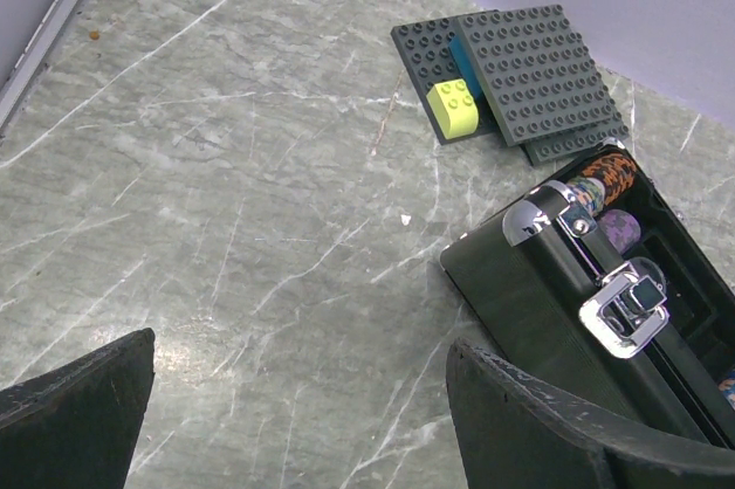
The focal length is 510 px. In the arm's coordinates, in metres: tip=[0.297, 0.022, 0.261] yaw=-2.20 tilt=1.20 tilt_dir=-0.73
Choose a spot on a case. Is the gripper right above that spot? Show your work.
Case: at (632, 342)
Going straight down, the gripper lands at: (228, 400)
Error right in the image ≈ 0.132 m
Error up in the image ≈ 0.009 m
Image right, in the arm's axes = (cos(yaw), sin(yaw)) = (cos(-2.20), sin(-2.20)) = (-0.589, -0.808)
Image up, in the arm's axes = (-sin(yaw), cos(yaw)) = (0.808, -0.589)
Move = error right · image right + error up · image up = 0.132 · (-0.589, -0.808) + 0.009 · (0.808, -0.589) = (-0.070, -0.112) m
Target = tip + move = (0.297, 0.022) + (-0.070, -0.112) = (0.227, -0.090) m
Distance to move = √((-0.070)² + (-0.112)²) = 0.132 m
Lined up (within 0.02 m)? 0.132 ≥ 0.02, so no
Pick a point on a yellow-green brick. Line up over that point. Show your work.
Yellow-green brick: at (450, 98)
Going straight down, the gripper lands at: (228, 400)
Error right in the image ≈ 0.177 m
Error up in the image ≈ 0.270 m
Image right, in the arm's axes = (cos(yaw), sin(yaw)) = (cos(-2.20), sin(-2.20)) = (-0.589, -0.808)
Image up, in the arm's axes = (-sin(yaw), cos(yaw)) = (0.808, -0.589)
Move = error right · image right + error up · image up = 0.177 · (-0.589, -0.808) + 0.270 · (0.808, -0.589) = (0.114, -0.302) m
Target = tip + move = (0.297, 0.022) + (0.114, -0.302) = (0.411, -0.280) m
Distance to move = √(0.114² + (-0.302)²) = 0.323 m
Lined up to begin with (within 0.02 m)? 0.323 ≥ 0.02, so no
